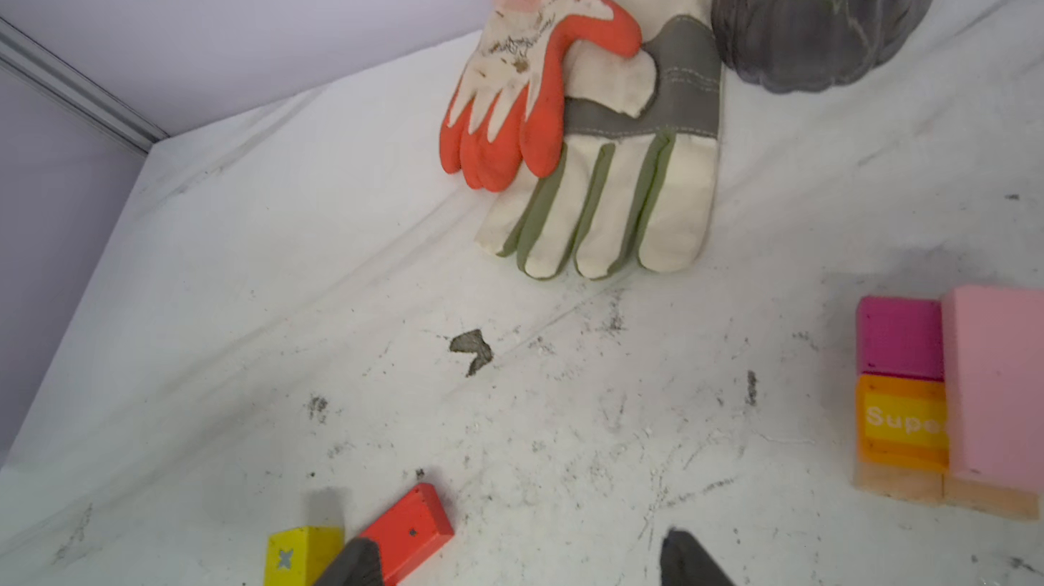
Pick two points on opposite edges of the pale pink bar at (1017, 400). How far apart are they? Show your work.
Physical span ≈ 5.9 cm
Opposite edges: (1011, 289), (1023, 490)
Span in pixels = √((1023 - 1011)² + (490 - 289)²) = 201 px
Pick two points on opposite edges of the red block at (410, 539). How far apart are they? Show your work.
Physical span ≈ 3.1 cm
Opposite edges: (386, 512), (426, 557)
Span in pixels = √((426 - 386)² + (557 - 512)²) = 60 px
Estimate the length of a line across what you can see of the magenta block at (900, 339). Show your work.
Physical span ≈ 2.9 cm
Opposite edges: (898, 376), (903, 298)
Span in pixels = √((903 - 898)² + (376 - 298)²) = 78 px
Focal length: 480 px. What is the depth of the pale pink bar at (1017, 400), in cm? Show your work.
Distance from the camera = focal length · physical span / span in pixels = 480 · 5.9 / 201 = 14.1 cm
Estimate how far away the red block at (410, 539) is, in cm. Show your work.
Distance from the camera = focal length · physical span / span in pixels = 480 · 3.1 / 60 = 24.8 cm
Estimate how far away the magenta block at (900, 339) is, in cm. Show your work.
Distance from the camera = focal length · physical span / span in pixels = 480 · 2.9 / 78 = 17.8 cm
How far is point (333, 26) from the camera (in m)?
0.470
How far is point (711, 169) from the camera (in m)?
0.268
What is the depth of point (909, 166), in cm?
23.2
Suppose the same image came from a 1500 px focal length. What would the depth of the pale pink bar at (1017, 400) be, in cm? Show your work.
Distance from the camera = focal length · physical span / span in pixels = 1500 · 5.9 / 201 = 44.0 cm
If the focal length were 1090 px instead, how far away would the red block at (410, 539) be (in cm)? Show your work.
Distance from the camera = focal length · physical span / span in pixels = 1090 · 3.1 / 60 = 56.3 cm
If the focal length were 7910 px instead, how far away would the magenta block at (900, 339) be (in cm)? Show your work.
Distance from the camera = focal length · physical span / span in pixels = 7910 · 2.9 / 78 = 294.1 cm
